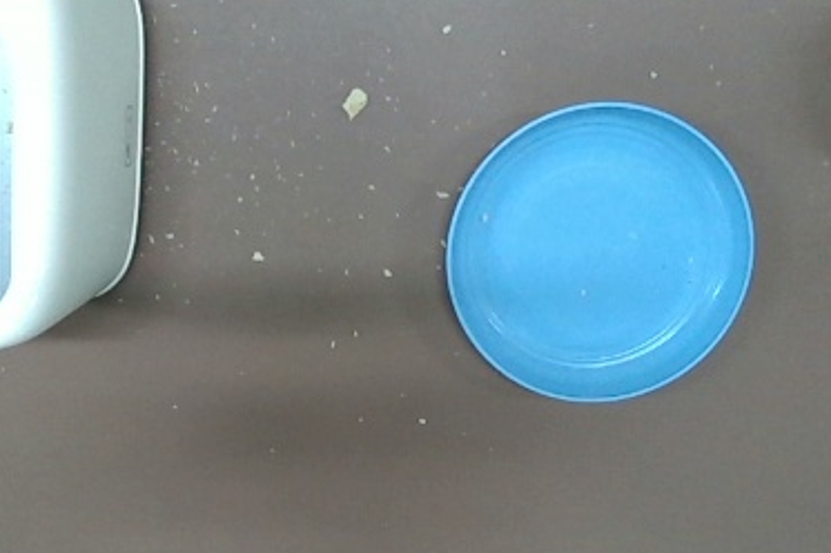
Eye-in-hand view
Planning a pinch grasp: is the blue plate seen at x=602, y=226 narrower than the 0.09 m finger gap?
nope
